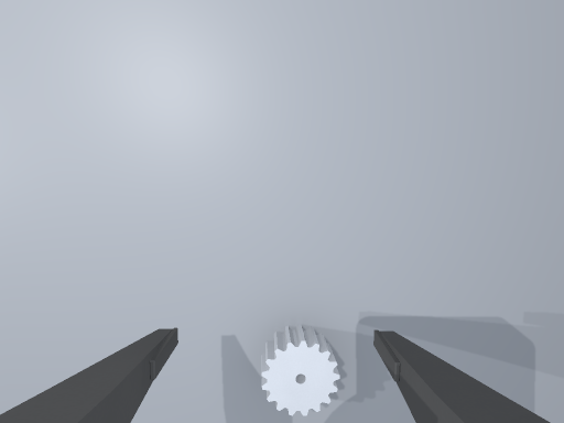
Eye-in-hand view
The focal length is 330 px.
What's the sideways correction so the jaws line up with the gear?
0.014 m to the right
How far do I need to slide sideways to line up with the point at (191, 115)?
A. 0.049 m to the left
B. 0.049 m to the right
A
If I'm the end effector, what's the offset to the point at (220, 202) from my fingertips?
A. 0.033 m to the right / 0.054 m down / 0.057 m forward
B. 0.033 m to the right / 0.054 m up / 0.057 m forward
C. 0.033 m to the left / 0.054 m up / 0.057 m forward
D. 0.033 m to the left / 0.054 m down / 0.057 m forward
C
Under 0.04 m from my fingertips to the point at (277, 327)?
A. No
B. Yes
A
Vertically, in the tool's frame, how far is it from the tool tip's line to the gear?
A. 0.033 m up
B. 0.033 m down
B
fingertips to the gear, forward component along the tool axis only?
A. 0.020 m
B. 0.037 m
B
